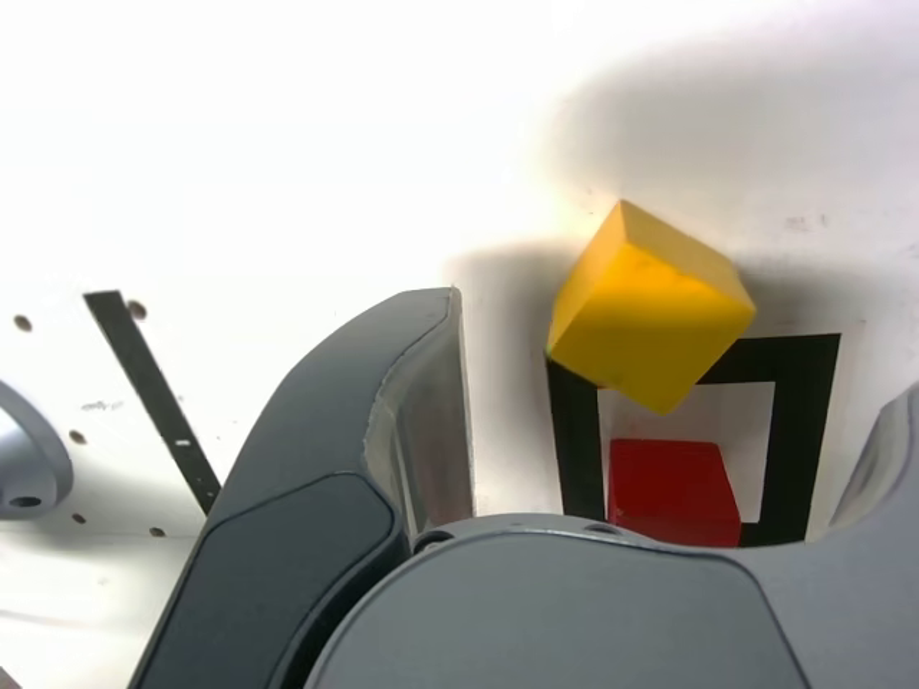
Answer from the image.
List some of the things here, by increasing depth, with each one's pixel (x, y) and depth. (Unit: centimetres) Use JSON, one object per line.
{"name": "yellow cube", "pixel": [648, 307], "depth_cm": 14.9}
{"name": "red cube", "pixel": [668, 491], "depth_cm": 19.6}

